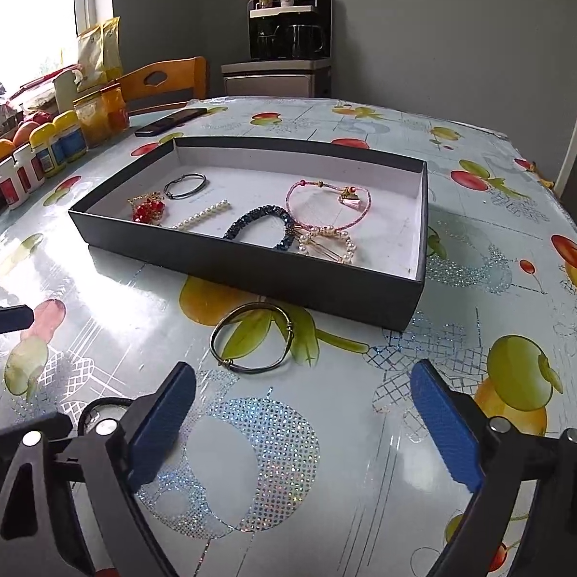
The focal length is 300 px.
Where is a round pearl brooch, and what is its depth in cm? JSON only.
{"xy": [308, 237], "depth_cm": 21.5}
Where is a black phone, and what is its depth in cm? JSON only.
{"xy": [179, 117], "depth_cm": 51.5}
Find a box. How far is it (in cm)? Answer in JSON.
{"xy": [377, 289], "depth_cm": 14.6}
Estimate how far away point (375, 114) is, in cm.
50.3
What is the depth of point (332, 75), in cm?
116.1
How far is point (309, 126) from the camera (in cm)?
43.2
